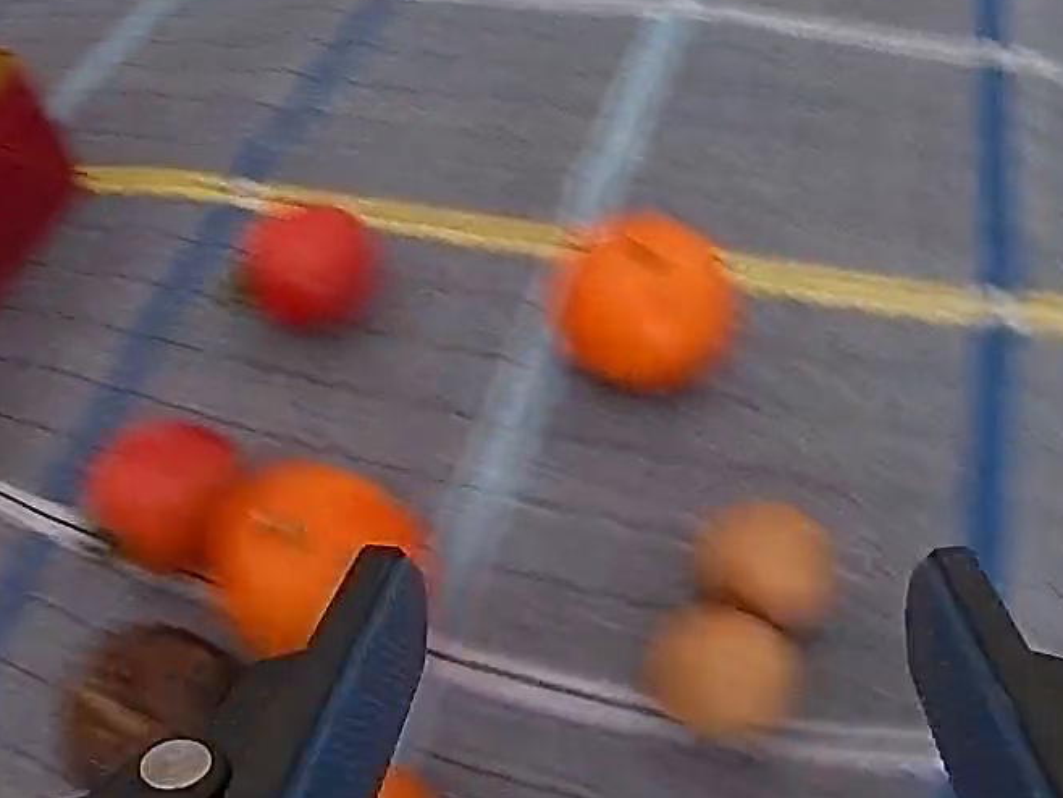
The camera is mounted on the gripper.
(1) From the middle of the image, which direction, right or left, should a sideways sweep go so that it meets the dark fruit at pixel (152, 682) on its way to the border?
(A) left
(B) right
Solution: A
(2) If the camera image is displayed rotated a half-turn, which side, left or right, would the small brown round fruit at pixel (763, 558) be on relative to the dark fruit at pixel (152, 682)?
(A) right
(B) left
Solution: B
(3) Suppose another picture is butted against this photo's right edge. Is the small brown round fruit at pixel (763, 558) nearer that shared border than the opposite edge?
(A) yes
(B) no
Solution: A
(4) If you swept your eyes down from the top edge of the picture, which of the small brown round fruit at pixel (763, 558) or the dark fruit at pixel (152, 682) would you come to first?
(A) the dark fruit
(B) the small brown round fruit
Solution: B
